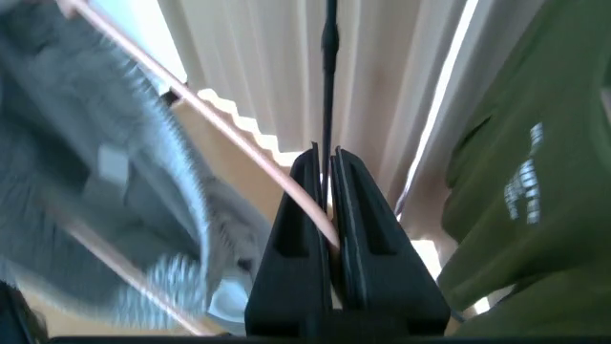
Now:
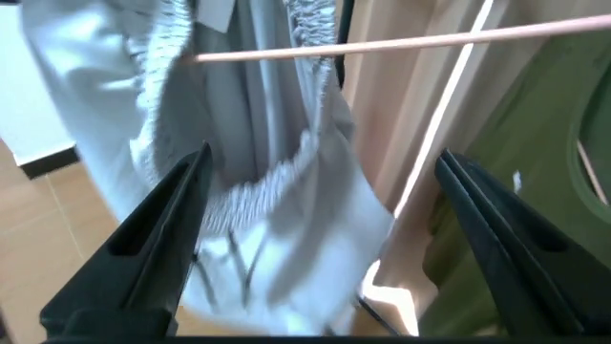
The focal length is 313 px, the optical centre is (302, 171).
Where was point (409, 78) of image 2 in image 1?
[413, 28]
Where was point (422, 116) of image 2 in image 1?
[431, 67]
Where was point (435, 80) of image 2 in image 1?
[443, 26]
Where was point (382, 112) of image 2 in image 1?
[387, 67]
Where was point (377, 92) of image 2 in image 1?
[380, 46]
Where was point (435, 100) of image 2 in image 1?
[444, 49]
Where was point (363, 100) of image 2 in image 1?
[366, 57]
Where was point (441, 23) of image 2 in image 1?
out of view
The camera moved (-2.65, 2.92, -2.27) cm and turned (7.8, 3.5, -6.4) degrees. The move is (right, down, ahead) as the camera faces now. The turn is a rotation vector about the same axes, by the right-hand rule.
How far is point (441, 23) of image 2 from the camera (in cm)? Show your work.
Same point in image 1: out of view, so can't triangulate
Estimated depth ~ 55.5 cm
